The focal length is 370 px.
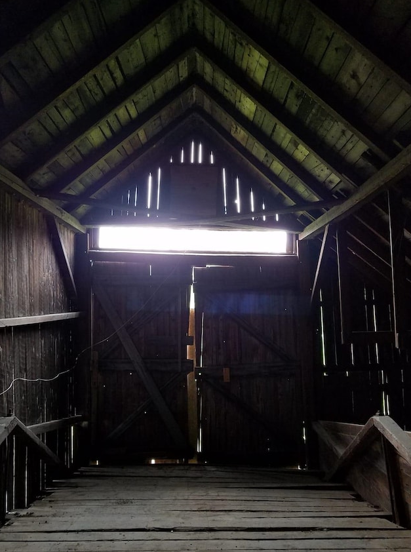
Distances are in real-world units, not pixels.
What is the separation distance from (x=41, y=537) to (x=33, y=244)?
10.1 feet

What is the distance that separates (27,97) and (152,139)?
2.26 m

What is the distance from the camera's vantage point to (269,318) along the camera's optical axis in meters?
6.43

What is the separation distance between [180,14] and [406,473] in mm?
4605

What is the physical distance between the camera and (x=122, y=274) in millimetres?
6240

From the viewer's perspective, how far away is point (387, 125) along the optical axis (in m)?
3.51

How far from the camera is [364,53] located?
292cm

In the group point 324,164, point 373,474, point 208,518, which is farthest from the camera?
point 324,164

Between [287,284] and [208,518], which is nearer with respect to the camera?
[208,518]

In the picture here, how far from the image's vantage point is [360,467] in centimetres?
397

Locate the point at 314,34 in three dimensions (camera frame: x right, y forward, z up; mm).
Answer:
(963, 3296, 2124)

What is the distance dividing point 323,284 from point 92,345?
4.04 meters

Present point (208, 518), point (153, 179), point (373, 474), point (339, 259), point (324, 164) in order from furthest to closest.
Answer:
1. point (153, 179)
2. point (339, 259)
3. point (324, 164)
4. point (373, 474)
5. point (208, 518)

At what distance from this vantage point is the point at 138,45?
3805 millimetres

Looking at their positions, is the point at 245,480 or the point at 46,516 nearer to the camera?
the point at 46,516

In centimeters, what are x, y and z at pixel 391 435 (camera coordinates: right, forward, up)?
(149, 300, -128)

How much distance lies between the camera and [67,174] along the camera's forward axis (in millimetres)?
4674

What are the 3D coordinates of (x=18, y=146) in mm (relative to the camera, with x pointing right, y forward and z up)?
(-1883, 3781, 1305)

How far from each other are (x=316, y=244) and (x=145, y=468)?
14.6 feet

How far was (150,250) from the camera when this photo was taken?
20.8 ft

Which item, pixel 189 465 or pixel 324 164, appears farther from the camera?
pixel 189 465

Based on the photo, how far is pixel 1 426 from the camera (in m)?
2.89

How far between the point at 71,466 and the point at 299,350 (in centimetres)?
397
